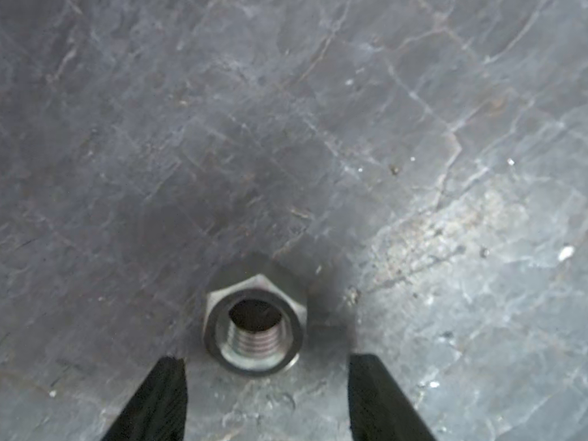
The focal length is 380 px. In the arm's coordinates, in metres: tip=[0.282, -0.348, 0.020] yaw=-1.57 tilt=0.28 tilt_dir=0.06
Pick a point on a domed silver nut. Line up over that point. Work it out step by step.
Domed silver nut: at (257, 299)
Spot straight below the gripper: (260, 373)
Gap right in the image ≈ -0.001 m
Gap up in the image ≈ 0.019 m
Image right, in the arm's axes = (cos(yaw), sin(yaw)) = (cos(-1.57), sin(-1.57)) = (0.001, -1.000)
Image up, in the arm's axes = (-sin(yaw), cos(yaw)) = (1.000, 0.001)
Move = gap right * image right + gap up * image up = -0.001 * (0.001, -1.000) + 0.019 * (1.000, 0.001) = (0.019, 0.001) m
New position = tip + move = (0.282, -0.348) + (0.019, 0.001) = (0.301, -0.347) m
Distance to move = sqrt(0.019^2 + 0.001^2) = 0.019 m
Lined up already (within 0.02 m)? 0.019 < 0.02, so yes
